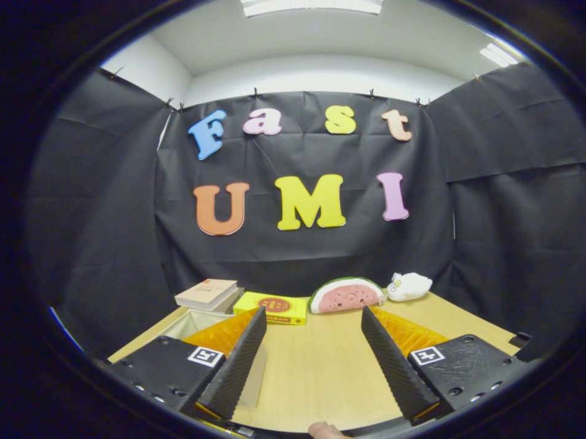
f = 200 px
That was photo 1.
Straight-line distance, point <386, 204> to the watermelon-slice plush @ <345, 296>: 64 cm.
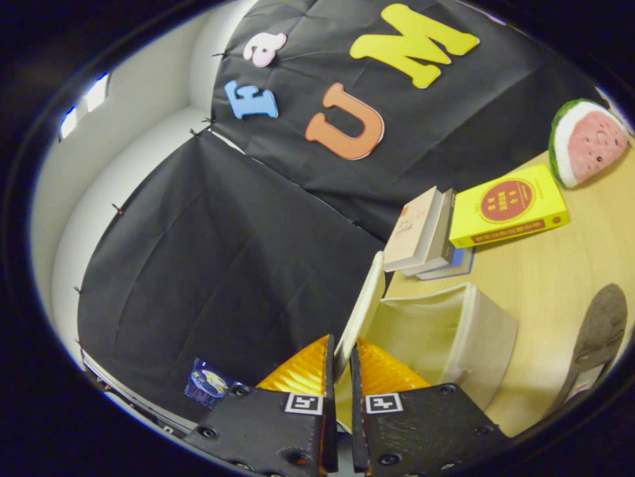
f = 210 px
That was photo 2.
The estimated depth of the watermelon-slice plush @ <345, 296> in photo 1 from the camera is 67 cm.
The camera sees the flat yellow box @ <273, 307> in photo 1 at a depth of 66 cm.
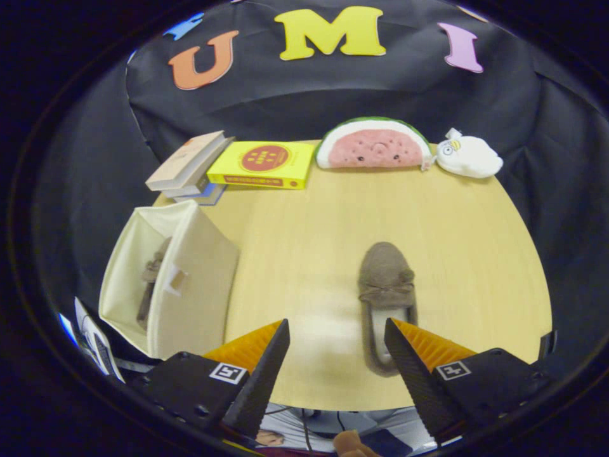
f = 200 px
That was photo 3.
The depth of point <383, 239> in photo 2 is 110 cm.
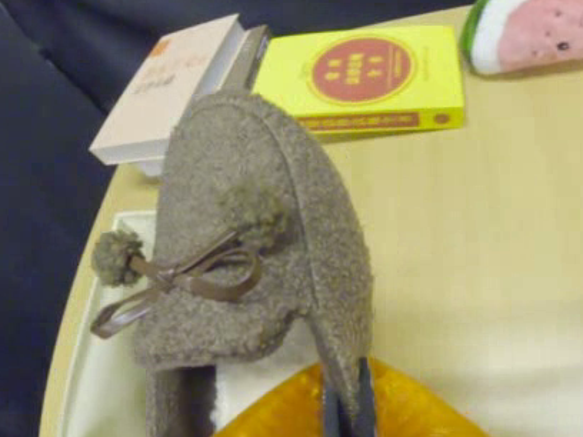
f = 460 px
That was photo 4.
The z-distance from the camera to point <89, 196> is 110 cm.
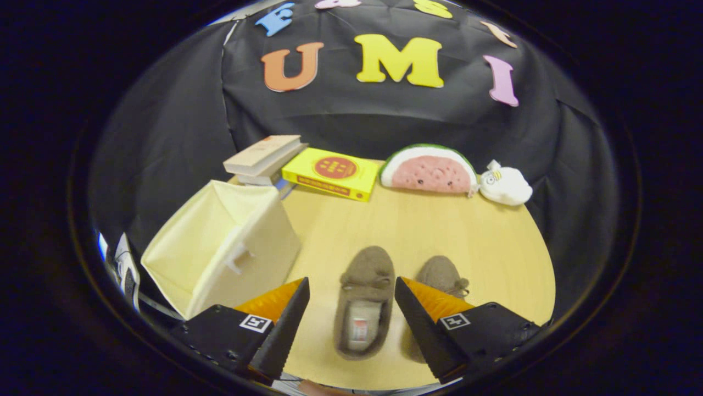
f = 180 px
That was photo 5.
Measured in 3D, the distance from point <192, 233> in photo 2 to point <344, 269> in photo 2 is 89 cm.
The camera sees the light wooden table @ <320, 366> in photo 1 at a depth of 35 cm.
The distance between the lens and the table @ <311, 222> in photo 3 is 41 cm.
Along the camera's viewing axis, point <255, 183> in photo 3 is 49 cm out.
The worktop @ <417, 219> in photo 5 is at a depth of 41 cm.
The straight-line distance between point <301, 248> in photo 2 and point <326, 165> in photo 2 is 50 cm.
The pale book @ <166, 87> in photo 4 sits 60 cm from the camera.
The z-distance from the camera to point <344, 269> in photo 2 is 109 cm.
